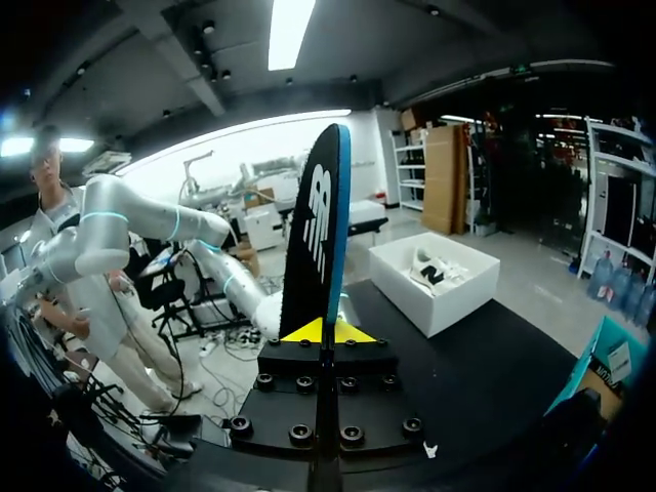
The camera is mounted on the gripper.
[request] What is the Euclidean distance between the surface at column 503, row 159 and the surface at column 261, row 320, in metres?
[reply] 4.170 m
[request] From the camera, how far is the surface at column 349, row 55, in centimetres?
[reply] 288.0 cm
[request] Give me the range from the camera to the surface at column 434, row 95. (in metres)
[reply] 3.300 m
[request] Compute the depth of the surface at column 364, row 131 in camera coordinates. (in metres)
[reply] 4.539 m
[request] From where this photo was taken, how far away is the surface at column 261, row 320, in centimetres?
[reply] 41.3 cm
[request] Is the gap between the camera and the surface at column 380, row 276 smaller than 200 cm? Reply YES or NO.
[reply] YES
